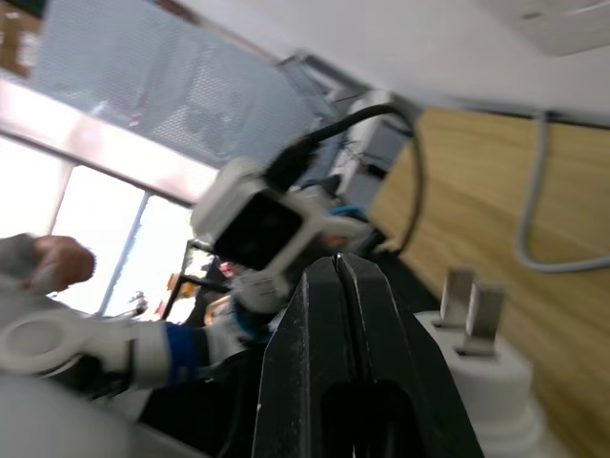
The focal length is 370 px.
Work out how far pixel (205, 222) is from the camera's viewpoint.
Maybe 7.2 inches.
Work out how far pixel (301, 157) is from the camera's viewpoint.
Maybe 7.7 inches.
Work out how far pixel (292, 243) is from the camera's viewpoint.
Maybe 8.3 inches.
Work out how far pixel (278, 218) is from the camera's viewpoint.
Maybe 7.7 inches.
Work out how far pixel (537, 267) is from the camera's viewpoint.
Maybe 14.7 inches.
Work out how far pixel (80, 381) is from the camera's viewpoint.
Maybe 12.0 inches.
